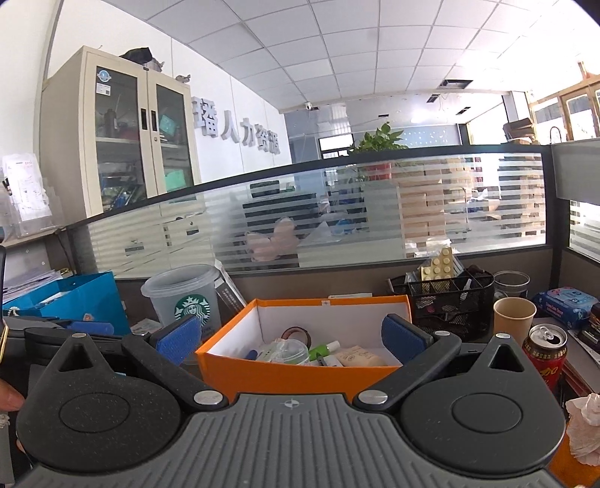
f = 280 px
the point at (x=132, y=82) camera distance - 101.7 cm.
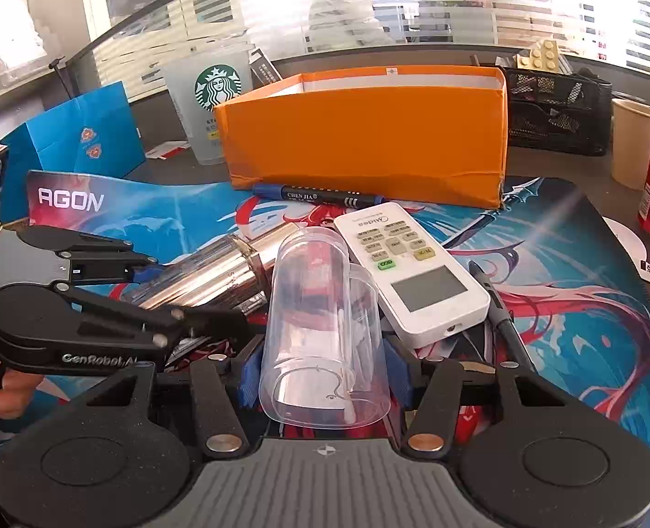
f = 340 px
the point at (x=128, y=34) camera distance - 60.4 cm.
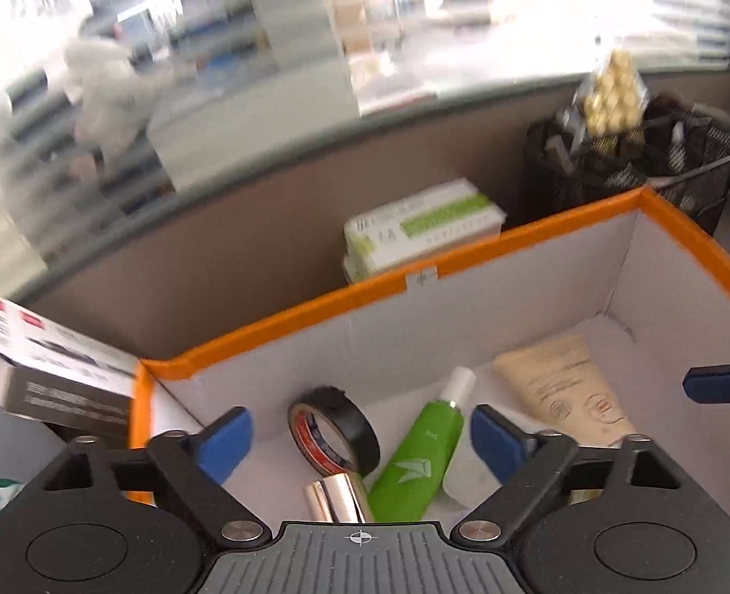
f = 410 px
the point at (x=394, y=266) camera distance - 24.3 cm.
